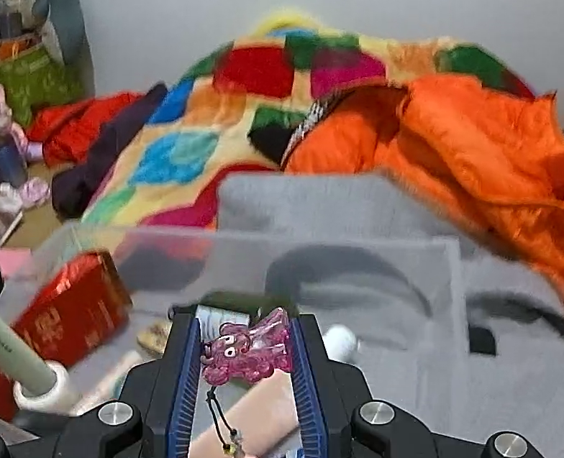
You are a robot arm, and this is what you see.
Of the spot at column 179, row 405 and the spot at column 45, row 175, which has the smaller depth? Answer in JSON. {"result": "spot at column 179, row 405"}
What's the camera depth reading for the spot at column 64, row 29? I need it in centimetres. Answer in JSON. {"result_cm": 151.8}
How far from the camera would you say the spot at column 364, row 21 is? I need it in centimetres. Answer in JSON. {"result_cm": 152.7}
Distance of the spot at column 179, row 405 relative to the spot at column 64, row 29? I need it in centimetres. Answer in JSON. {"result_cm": 187.3}
